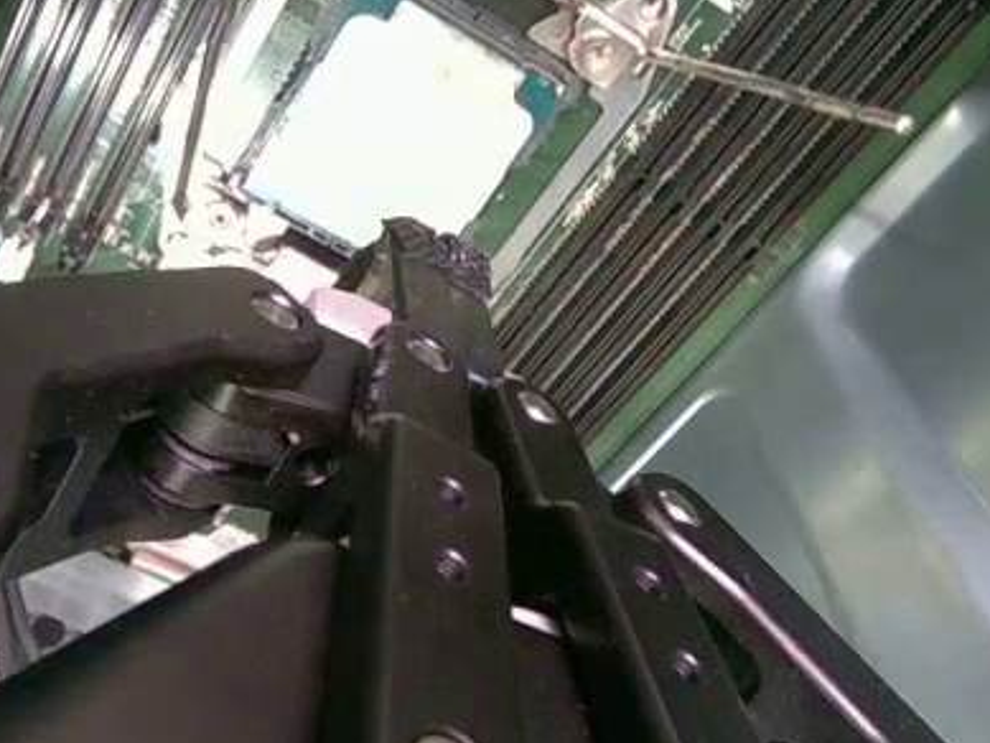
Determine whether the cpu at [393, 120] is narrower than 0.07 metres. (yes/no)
Yes.
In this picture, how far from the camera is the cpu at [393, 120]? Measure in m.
0.199 metres.
